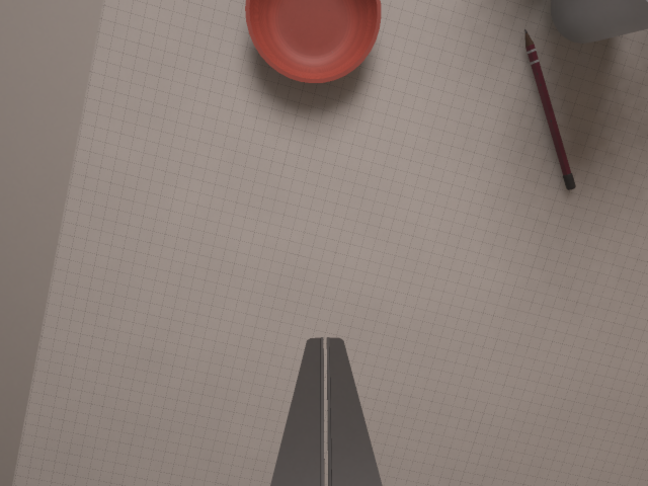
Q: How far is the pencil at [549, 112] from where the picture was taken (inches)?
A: It's 14.5 inches away.
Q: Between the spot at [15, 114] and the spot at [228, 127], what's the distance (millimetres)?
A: Just about 826 millimetres.
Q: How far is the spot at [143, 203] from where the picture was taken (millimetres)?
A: Roughly 366 millimetres from the viewpoint.
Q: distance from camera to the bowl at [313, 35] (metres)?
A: The camera is 0.350 metres from the bowl at [313, 35].
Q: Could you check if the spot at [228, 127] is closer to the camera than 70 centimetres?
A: yes
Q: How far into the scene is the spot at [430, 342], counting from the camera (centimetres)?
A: I'd estimate 39.8 centimetres.
